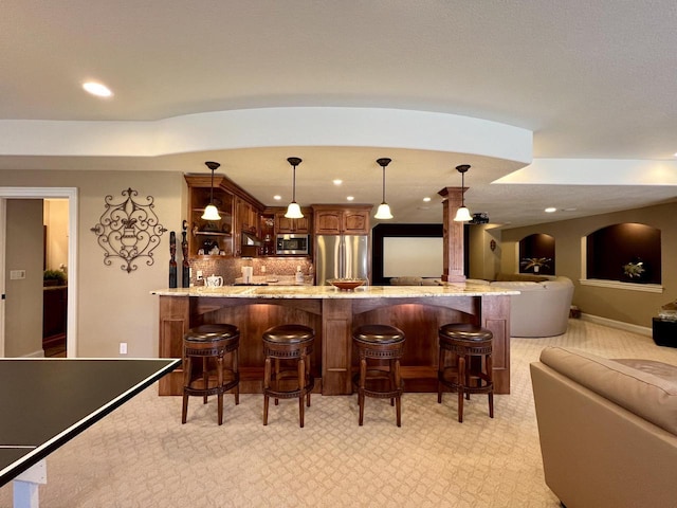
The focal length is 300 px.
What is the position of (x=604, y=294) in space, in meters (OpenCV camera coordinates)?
(5.48, 0.84, 6.13)

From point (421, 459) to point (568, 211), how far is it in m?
5.80

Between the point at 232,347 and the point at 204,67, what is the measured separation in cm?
211

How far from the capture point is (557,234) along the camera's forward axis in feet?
23.7

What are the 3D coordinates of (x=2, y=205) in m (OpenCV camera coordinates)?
(-3.71, -0.53, 3.29)

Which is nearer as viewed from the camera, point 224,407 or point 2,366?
point 2,366

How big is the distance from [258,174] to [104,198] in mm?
1641

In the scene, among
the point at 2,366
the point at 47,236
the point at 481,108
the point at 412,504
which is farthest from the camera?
the point at 47,236

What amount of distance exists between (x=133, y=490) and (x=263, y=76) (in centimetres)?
264

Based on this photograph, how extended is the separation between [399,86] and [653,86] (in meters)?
1.74

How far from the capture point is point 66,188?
124 inches

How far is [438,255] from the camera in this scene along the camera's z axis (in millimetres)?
9227

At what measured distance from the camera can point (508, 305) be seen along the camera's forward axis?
293 centimetres

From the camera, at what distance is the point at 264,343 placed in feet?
8.04

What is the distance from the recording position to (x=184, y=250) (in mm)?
3195

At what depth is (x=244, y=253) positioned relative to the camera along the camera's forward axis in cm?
493

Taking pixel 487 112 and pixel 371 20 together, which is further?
pixel 487 112

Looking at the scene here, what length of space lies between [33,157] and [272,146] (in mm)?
2277

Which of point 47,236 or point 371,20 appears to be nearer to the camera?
point 371,20

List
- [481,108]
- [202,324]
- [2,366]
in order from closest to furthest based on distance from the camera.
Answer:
[2,366] < [481,108] < [202,324]

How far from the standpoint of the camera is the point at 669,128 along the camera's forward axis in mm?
2746

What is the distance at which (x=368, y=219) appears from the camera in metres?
5.53

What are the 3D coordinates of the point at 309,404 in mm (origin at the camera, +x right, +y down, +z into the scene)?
(-258, 1338, 2645)
